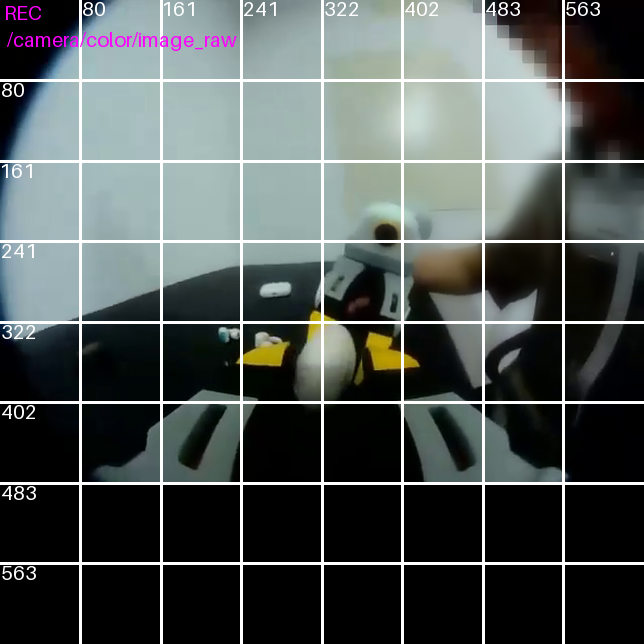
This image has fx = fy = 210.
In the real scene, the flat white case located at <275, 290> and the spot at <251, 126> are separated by 68.0 cm, point to point.
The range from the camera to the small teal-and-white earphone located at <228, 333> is 21.3 cm.
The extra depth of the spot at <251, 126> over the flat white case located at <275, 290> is 32.8 cm.
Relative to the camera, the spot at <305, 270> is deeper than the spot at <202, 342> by 39.6 cm.
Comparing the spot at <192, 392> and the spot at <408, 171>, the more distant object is the spot at <408, 171>.
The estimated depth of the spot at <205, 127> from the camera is 59.9 cm.
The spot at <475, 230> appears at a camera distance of 59.6 cm.
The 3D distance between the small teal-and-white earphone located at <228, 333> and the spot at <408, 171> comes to 64.8 cm.
